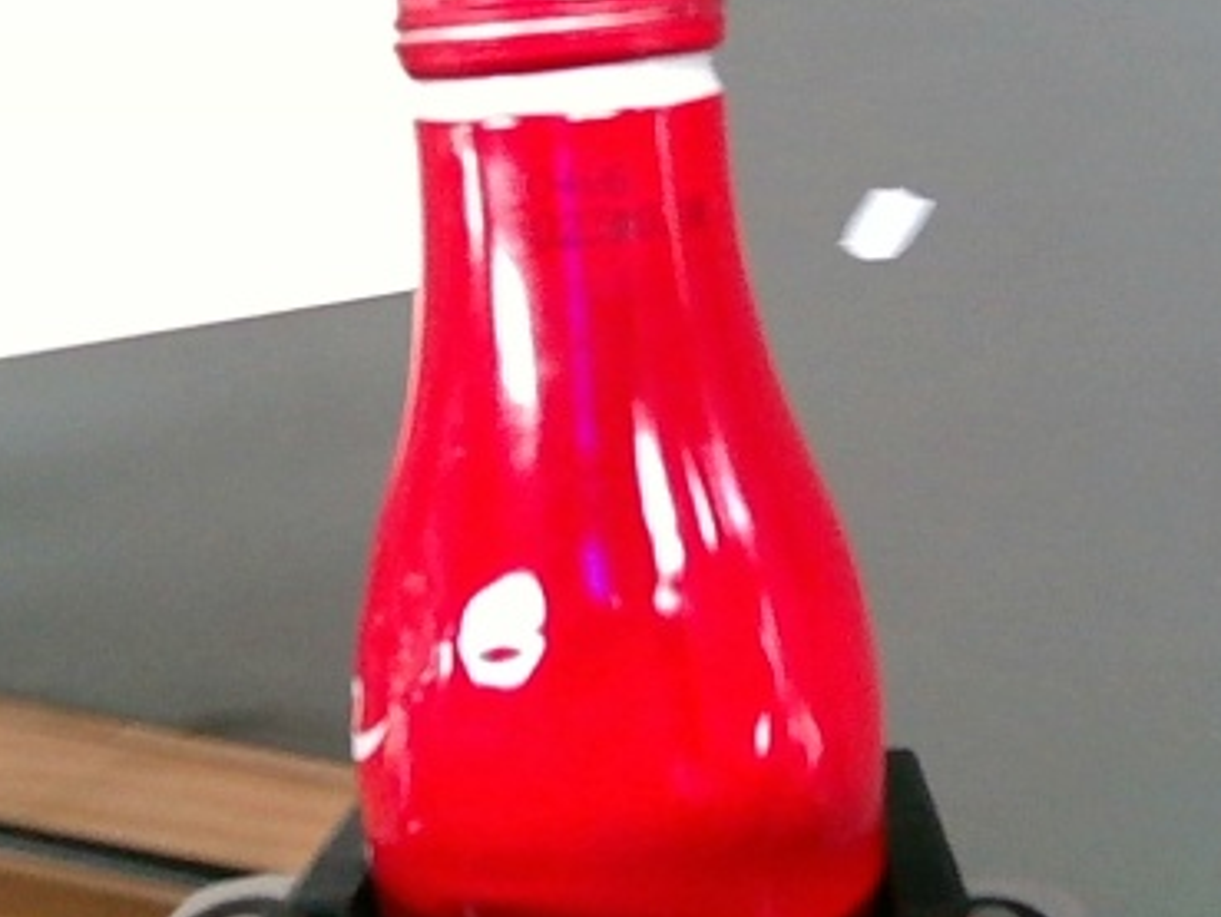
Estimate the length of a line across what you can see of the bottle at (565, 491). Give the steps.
True size: about 3.9 cm
Opposite edges: (388, 491), (822, 491)
Size in the image = 822 - 388 = 434 px
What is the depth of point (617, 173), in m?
0.103
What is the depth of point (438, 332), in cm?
10.9
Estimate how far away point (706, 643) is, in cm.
10.5
